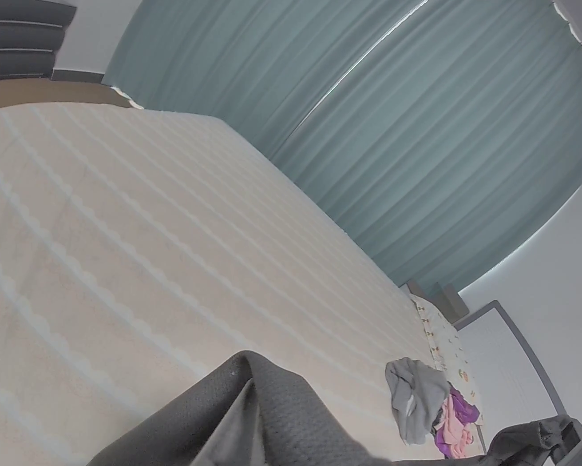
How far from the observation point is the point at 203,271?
1.150ft

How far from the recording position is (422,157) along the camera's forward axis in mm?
1315

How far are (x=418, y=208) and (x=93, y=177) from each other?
163.5cm

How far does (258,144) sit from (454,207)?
53.95 inches

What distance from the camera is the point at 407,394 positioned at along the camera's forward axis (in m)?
0.448

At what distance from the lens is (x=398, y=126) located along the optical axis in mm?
1278

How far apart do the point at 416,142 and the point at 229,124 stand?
1194 mm

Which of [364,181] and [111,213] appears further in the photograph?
[364,181]

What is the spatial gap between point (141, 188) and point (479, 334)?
1.784m

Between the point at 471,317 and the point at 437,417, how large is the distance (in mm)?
1102

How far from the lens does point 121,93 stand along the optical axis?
1.469 meters

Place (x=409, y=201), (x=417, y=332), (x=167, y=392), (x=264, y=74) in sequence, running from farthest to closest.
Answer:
1. (x=409, y=201)
2. (x=264, y=74)
3. (x=417, y=332)
4. (x=167, y=392)

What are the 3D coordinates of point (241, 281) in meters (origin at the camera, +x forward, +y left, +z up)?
(0.394, 0.088, -0.086)

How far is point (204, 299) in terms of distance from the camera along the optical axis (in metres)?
0.312

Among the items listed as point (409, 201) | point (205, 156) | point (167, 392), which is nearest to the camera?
point (167, 392)

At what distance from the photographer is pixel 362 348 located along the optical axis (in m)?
0.518

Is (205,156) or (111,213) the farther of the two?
(205,156)

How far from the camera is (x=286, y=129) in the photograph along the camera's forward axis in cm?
141.0

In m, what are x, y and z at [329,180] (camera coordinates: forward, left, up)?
(1.488, -0.248, 0.345)

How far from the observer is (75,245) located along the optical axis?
0.217m

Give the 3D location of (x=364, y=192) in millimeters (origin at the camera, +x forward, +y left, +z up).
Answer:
(1473, -476, 268)

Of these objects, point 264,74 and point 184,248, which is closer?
point 184,248

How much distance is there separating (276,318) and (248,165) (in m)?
0.653
